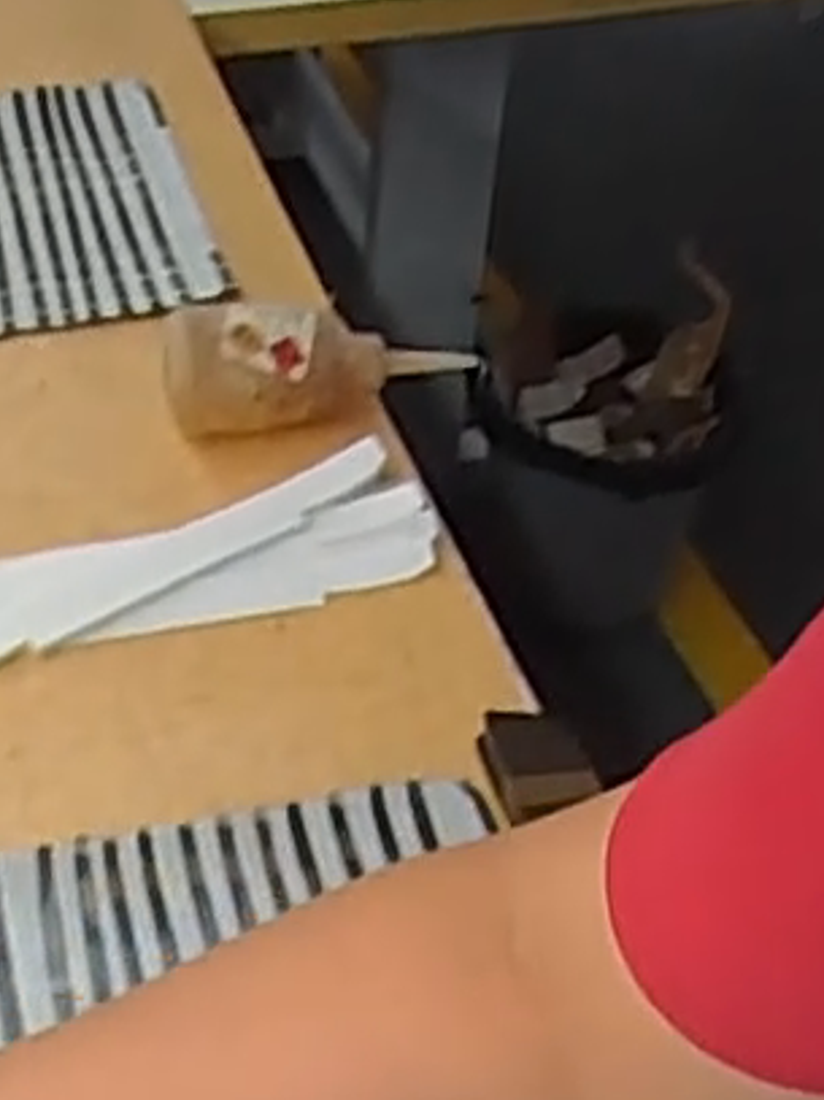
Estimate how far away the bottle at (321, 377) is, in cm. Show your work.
Edge pixels: (169, 403), (475, 355)
Actual size ≈ 16.4 cm
Size in pixels = sqrt((475 - 169)^2 + (403 - 355)^2) = 310 px
Focal length ≈ 1660 px
Distance = focal length * actual size / size in pixels = 1660 * 16.4 / 310 = 87.8 cm
